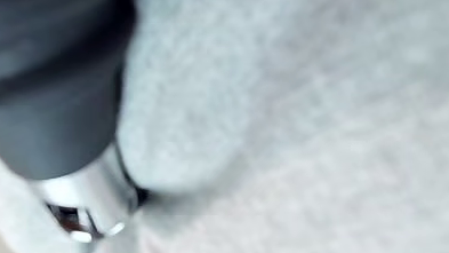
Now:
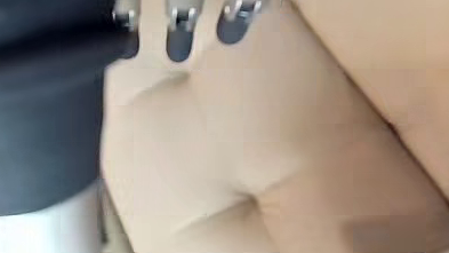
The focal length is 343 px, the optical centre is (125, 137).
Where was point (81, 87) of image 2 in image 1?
on the gripper
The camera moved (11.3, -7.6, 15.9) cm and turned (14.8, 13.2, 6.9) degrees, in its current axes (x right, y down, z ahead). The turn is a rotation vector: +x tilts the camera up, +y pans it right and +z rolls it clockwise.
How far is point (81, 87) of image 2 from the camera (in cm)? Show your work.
In image 1: it moves with the camera, so can't triangulate
Depth ≈ 7.9 cm
